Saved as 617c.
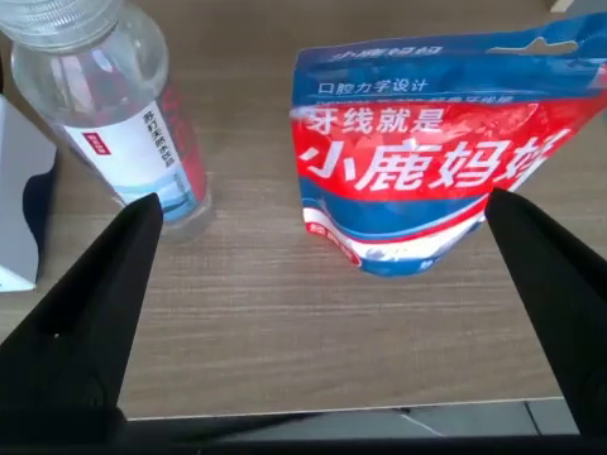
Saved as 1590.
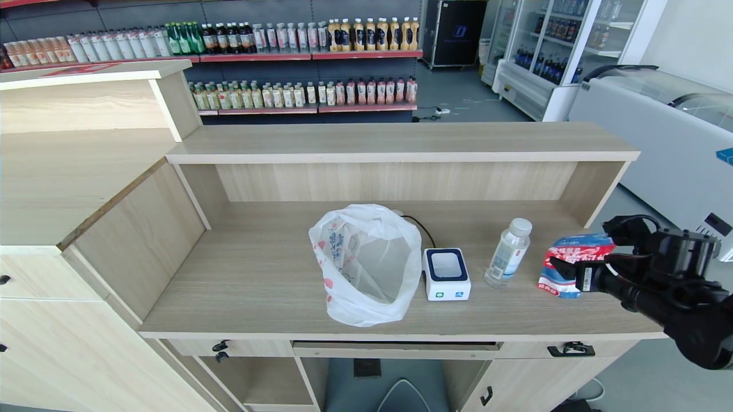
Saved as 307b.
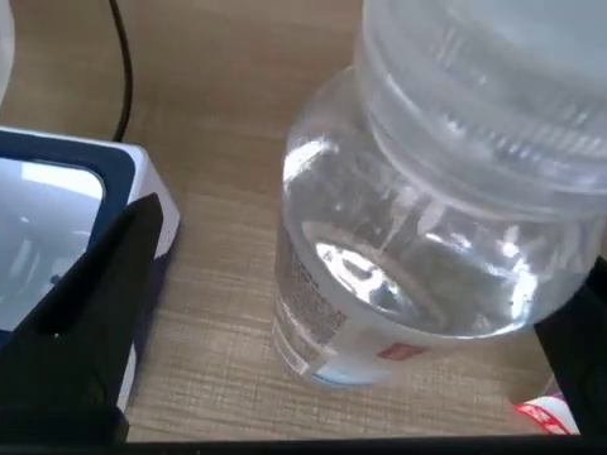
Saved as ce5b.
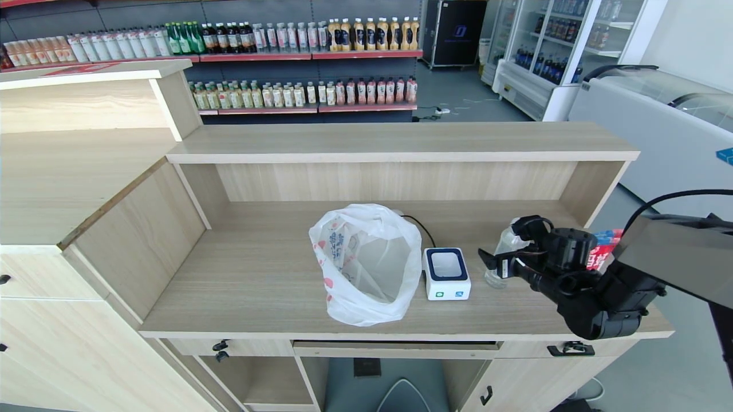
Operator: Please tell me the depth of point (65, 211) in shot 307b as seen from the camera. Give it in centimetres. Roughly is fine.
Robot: 17 centimetres
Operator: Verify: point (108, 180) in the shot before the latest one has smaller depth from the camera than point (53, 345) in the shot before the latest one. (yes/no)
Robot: no
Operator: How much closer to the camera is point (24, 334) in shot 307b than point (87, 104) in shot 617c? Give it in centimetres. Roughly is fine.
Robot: 8 centimetres
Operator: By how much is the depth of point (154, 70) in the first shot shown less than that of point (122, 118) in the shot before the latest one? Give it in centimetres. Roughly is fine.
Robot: 10 centimetres
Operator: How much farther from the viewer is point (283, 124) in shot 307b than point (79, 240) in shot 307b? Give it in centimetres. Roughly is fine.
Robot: 10 centimetres
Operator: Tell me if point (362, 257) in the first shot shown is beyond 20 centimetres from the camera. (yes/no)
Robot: yes
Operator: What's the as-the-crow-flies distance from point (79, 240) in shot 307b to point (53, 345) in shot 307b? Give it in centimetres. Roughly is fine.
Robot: 12 centimetres
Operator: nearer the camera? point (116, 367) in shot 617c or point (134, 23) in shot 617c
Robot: point (116, 367) in shot 617c
